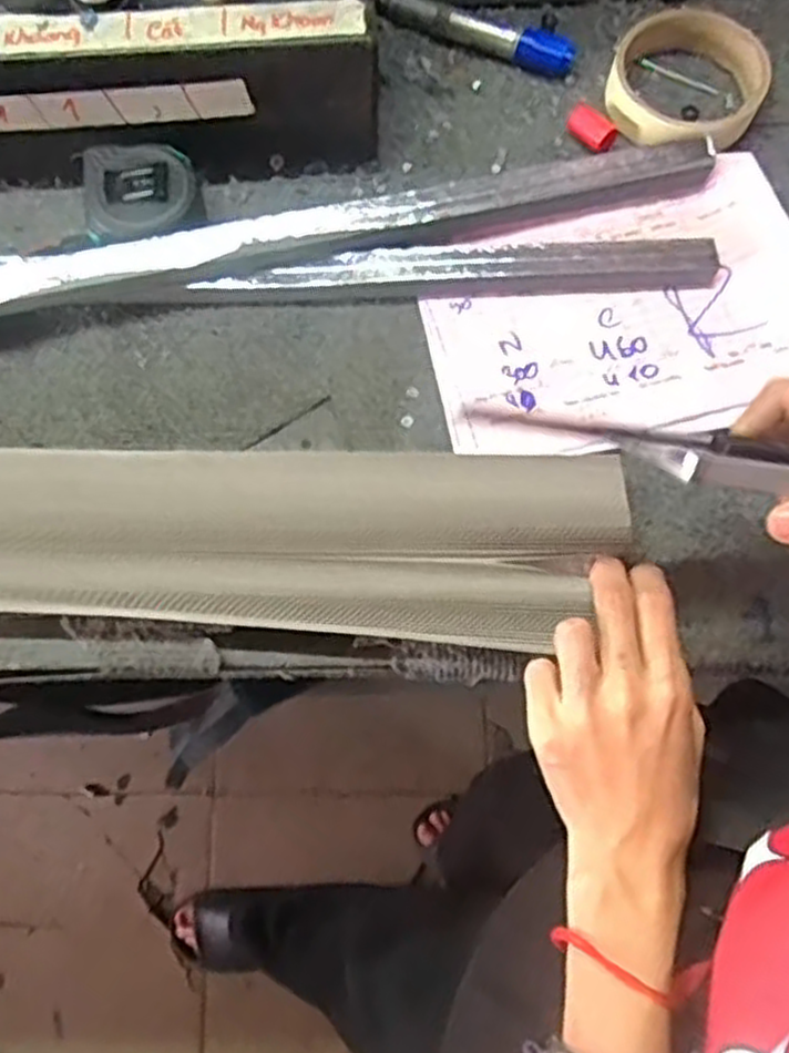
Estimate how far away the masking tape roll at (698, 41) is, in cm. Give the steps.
Edges: (606, 80), (772, 80)
Physical span ≈ 9.5 cm
Span in the image = 772 − 606 = 166 px
Focal length ≈ 870 px
Distance = focal length × physical span / span in the image = 870 × 9.5 / 166 = 49.8 cm
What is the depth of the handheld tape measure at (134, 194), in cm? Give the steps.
Edges: (83, 194), (200, 194)
Physical span ≈ 6.4 cm
Span in the image = 200 − 83 = 117 px
Distance = focal length × physical span / span in the image = 870 × 6.4 / 117 = 47.6 cm
